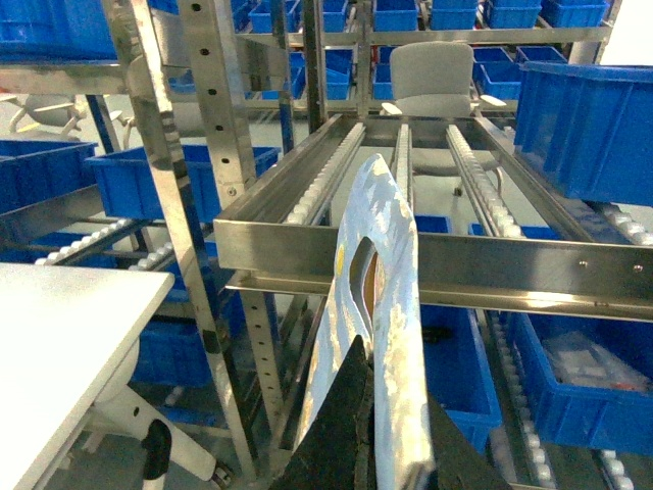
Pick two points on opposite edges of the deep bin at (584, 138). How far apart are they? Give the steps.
Physical size ≈ 18.4 cm
Endpoints: (582, 198), (588, 67)
Size in the image = √((588 − 582)² + (198 − 67)²) = 131 px
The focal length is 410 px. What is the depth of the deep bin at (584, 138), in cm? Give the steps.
Depth = focal length × physical size / size in the image = 410 × 18.4 / 131 = 57.6 cm
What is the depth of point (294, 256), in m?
0.545
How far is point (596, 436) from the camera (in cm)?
85.5
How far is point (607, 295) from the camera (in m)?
0.508
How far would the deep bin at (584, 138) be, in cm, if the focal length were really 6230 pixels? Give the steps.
Depth = focal length × physical size / size in the image = 6230 × 18.4 / 131 = 875.1 cm
